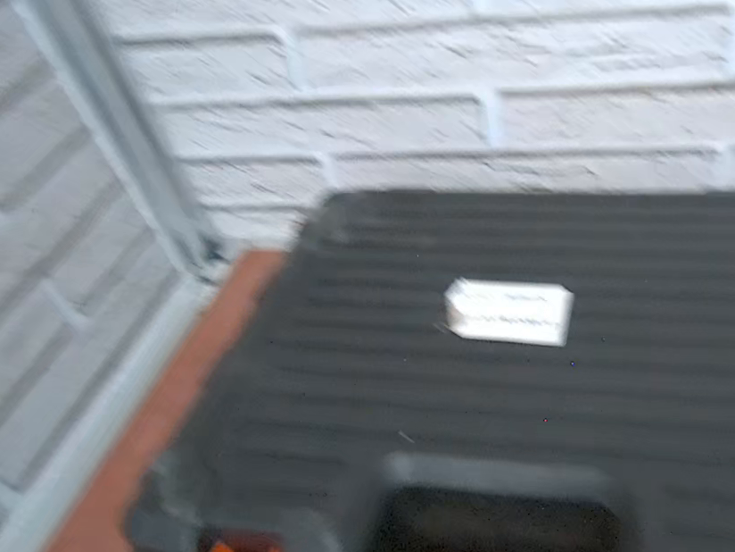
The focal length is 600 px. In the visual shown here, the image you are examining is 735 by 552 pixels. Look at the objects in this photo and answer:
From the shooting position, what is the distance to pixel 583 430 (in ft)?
0.846

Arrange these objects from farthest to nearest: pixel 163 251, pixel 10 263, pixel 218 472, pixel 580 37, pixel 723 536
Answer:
pixel 163 251 > pixel 10 263 > pixel 580 37 > pixel 218 472 > pixel 723 536

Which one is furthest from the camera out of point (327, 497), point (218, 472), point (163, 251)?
point (163, 251)

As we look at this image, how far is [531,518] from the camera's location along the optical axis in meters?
0.265

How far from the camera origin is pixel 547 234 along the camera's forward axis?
36.0 centimetres

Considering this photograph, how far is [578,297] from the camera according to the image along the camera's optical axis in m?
0.315

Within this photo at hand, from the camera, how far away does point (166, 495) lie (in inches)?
11.92

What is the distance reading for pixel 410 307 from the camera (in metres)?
0.343

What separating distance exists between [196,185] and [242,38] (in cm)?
15.3

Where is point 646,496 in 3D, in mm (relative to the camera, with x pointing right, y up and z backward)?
(116, -87, -227)

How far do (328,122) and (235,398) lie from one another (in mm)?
255

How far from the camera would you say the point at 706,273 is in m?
0.303

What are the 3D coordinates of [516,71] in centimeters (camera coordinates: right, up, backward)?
(10.9, 13.8, -43.6)

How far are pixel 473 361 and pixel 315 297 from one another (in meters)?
0.110

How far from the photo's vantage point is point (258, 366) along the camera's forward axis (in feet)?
1.127

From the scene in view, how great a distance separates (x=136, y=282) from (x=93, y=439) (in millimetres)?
127

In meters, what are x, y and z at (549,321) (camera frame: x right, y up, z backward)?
(0.097, -0.023, -0.309)

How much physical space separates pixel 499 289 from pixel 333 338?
0.095 m

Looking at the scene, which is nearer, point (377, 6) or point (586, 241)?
point (586, 241)

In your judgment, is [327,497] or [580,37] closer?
[327,497]

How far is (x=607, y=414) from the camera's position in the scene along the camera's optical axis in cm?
26.0

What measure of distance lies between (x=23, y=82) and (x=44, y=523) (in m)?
0.293

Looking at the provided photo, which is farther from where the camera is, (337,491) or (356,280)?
(356,280)
